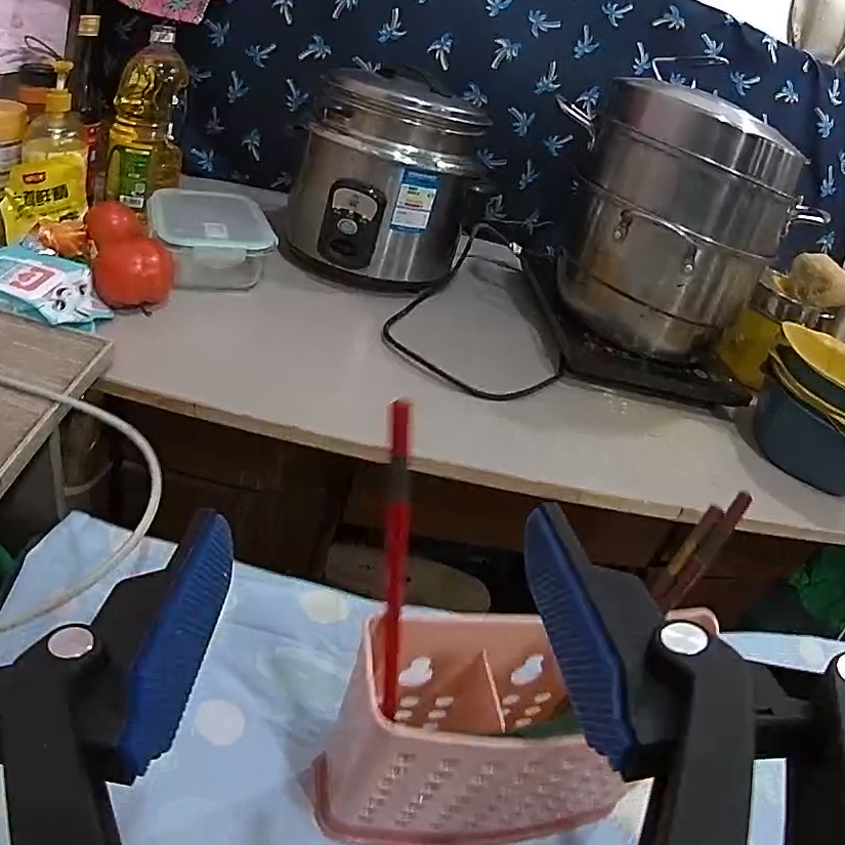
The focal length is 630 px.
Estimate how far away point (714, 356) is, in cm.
78.1
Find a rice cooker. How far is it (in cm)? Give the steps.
Pixel: (390, 200)
Edge pixels: (362, 287), (409, 81)
Span in pixels = √((409 − 362)² + (287 − 81)²) = 211 px
Physical span ≈ 26.8 cm
Depth = focal length × physical span ÷ span in pixels = 630 × 26.8 ÷ 211 = 80.0 cm
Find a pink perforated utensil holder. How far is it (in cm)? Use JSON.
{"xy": [457, 743], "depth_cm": 20.5}
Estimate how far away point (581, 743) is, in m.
0.210
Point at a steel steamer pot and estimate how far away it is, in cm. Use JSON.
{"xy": [682, 220], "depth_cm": 65.0}
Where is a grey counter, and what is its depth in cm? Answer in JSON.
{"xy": [334, 384], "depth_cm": 61.3}
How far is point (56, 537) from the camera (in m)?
0.396
